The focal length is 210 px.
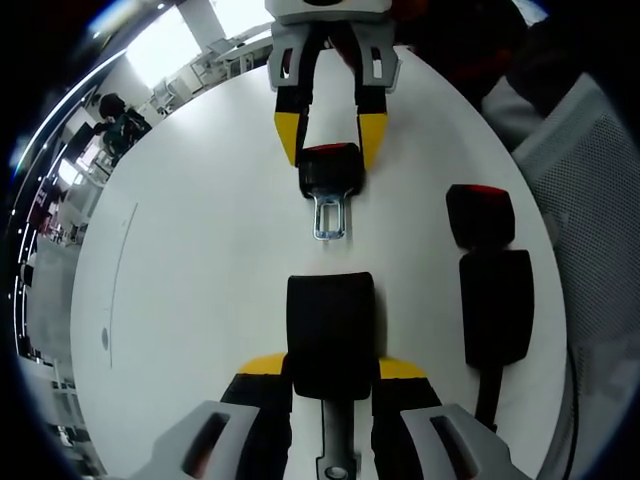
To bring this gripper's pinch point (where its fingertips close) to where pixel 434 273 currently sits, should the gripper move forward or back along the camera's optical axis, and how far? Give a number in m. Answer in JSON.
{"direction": "forward", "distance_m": 0.023}

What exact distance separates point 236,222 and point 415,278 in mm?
163

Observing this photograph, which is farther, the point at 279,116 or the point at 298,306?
the point at 279,116

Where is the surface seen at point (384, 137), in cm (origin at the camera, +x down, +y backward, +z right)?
(-12.2, -19.1, 5.5)

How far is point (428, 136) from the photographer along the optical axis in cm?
18.3

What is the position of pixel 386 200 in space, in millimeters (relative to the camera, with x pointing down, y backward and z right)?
(-44, -165, 45)

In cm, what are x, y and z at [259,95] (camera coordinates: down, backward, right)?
(-29.0, -28.9, -13.1)

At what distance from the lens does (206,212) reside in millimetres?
202

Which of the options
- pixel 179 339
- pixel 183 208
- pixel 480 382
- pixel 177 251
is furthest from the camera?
pixel 183 208

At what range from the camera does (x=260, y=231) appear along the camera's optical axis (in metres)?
0.177

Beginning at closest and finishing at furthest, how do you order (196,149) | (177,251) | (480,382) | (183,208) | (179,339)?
(480,382), (179,339), (177,251), (183,208), (196,149)

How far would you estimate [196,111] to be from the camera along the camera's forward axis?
1.157 ft

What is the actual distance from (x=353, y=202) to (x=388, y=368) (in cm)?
12.7

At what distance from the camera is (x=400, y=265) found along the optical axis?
0.145 metres

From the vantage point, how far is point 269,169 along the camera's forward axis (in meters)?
0.203

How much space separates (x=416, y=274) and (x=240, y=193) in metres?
0.182

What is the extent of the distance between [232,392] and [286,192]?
16.6cm

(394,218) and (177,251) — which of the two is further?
(177,251)

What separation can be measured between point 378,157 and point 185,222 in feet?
0.735

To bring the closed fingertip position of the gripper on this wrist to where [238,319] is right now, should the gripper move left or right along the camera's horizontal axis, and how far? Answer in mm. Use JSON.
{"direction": "left", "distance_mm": 78}

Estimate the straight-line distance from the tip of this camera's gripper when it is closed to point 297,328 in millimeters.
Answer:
31

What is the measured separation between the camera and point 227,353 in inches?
5.71

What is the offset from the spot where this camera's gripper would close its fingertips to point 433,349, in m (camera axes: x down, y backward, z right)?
(0.005, -0.005, 0.065)

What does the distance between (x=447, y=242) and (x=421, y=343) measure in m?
0.077

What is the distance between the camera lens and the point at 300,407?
0.400ft

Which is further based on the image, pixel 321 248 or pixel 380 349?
pixel 321 248

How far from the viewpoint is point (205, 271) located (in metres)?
0.175
